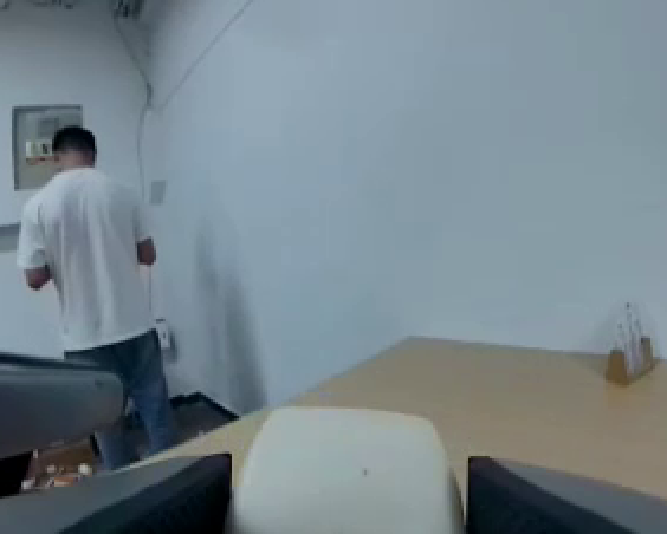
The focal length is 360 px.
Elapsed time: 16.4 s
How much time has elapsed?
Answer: 16.4 seconds
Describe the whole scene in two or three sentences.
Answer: A mostly bare, light wooden table stands against a plain pale wall, with a small brown holder of thin upright items on its right side. At the left, a person with short dark hair, a white T-shirt and jeans stands facing away near a wall-mounted box. Dark gripper parts and a pale rounded object fill the bottom of the view.
Need depth of pixel 65,327 from the camera. Roughly is fine.
Answer: about 1.1 m
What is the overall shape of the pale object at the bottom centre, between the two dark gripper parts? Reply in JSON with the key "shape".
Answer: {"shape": "rounded rectangle"}
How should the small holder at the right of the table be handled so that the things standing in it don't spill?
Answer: Grip its base and keep it upright.
Please compare pixel 197,409 and the spot at pixel 341,523 and say which is nearer to the camera.
Answer: the spot at pixel 341,523
